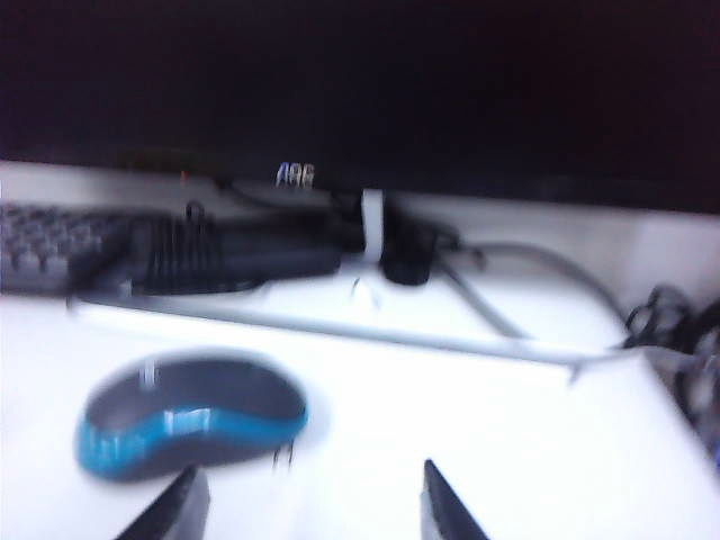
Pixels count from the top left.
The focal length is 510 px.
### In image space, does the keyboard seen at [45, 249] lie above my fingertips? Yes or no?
Yes

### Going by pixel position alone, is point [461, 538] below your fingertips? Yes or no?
Yes

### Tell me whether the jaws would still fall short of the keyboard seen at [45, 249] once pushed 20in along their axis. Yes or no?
No

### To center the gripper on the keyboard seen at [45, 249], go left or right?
Left

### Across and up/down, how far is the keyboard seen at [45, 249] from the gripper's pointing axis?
8.4in left, 3.5in down

